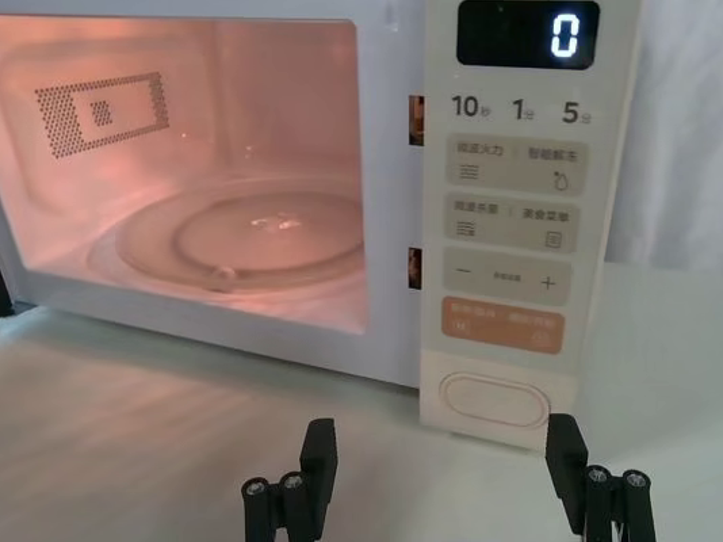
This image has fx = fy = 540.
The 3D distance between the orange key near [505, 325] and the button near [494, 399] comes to 5 centimetres.
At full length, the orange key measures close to 6 centimetres.
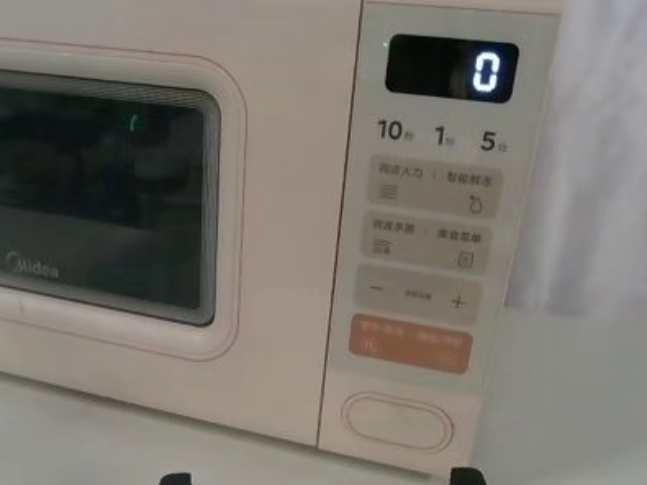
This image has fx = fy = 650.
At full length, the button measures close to 6 centimetres.
